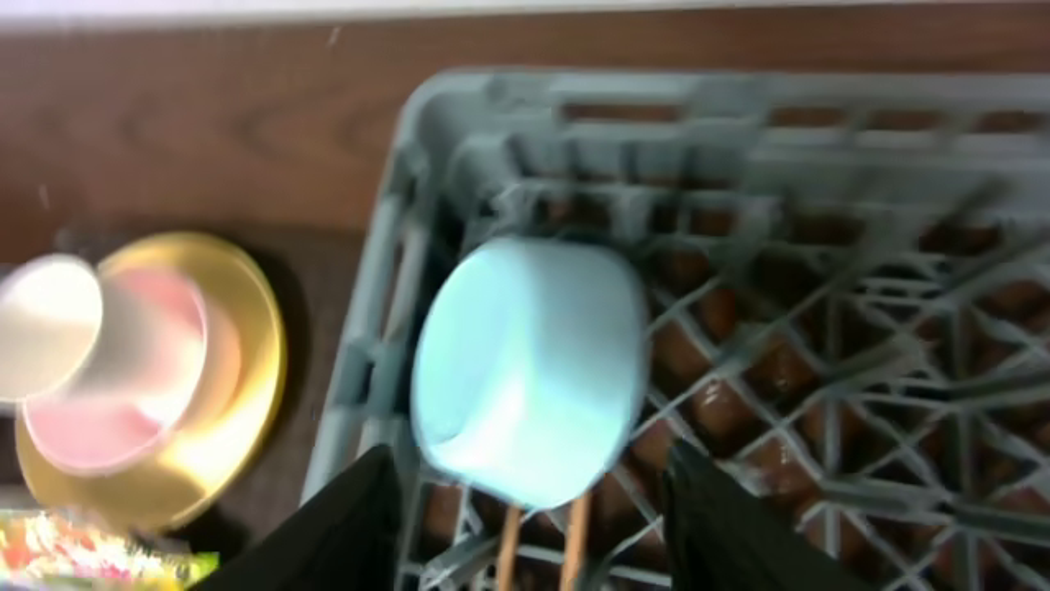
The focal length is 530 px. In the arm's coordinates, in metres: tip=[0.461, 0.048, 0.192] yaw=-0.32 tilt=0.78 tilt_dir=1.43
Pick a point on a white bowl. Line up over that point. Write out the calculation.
White bowl: pixel (530, 375)
Going straight down, the gripper lands at: (571, 483)
Gap right in the image ≈ -0.011 m
Gap up in the image ≈ 0.035 m
Image right, in the arm's axes = (cos(yaw), sin(yaw)) = (cos(-0.32), sin(-0.32)) = (0.949, -0.315)
Image up, in the arm's axes = (-sin(yaw), cos(yaw)) = (0.315, 0.949)
Move = gap right × image right + gap up × image up = -0.011 × (0.949, -0.315) + 0.035 × (0.315, 0.949) = (0.001, 0.037) m
Goal = tip + move = (0.461, 0.048) + (0.001, 0.037) = (0.462, 0.085) m
Length of the move = √(0.001² + 0.037²) = 0.037 m
Already lined up (within 0.02 m)? 0.037 ≥ 0.02, so no
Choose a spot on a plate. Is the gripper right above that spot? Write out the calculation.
Plate: pixel (151, 498)
Going straight down, the gripper lands at: (571, 483)
Gap right in the image ≈ -0.257 m
Gap up in the image ≈ -0.012 m
Image right, in the arm's axes = (cos(yaw), sin(yaw)) = (cos(-0.32), sin(-0.32)) = (0.949, -0.315)
Image up, in the arm's axes = (-sin(yaw), cos(yaw)) = (0.315, 0.949)
Move = gap right × image right + gap up × image up = -0.257 × (0.949, -0.315) + (-0.012) × (0.315, 0.949) = (-0.248, 0.070) m
Goal = tip + move = (0.461, 0.048) + (-0.248, 0.070) = (0.213, 0.118) m
Length of the move = √((-0.248)² + 0.070²) = 0.258 m
Lined up (within 0.02 m)? 0.258 ≥ 0.02, so no
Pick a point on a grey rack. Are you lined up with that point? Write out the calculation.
Grey rack: pixel (913, 150)
Going straight down, the gripper lands at: (571, 483)
Gap right in the image ≈ 0.152 m
Gap up in the image ≈ 0.139 m
Image right, in the arm's axes = (cos(yaw), sin(yaw)) = (cos(-0.32), sin(-0.32)) = (0.949, -0.315)
Image up, in the arm's axes = (-sin(yaw), cos(yaw)) = (0.315, 0.949)
Move = gap right × image right + gap up × image up = 0.152 × (0.949, -0.315) + 0.139 × (0.315, 0.949) = (0.188, 0.084) m
Goal = tip + move = (0.461, 0.048) + (0.188, 0.084) = (0.649, 0.132) m
Length of the move = √(0.188² + 0.084²) = 0.206 m
Lined up (within 0.02 m)? 0.206 ≥ 0.02, so no
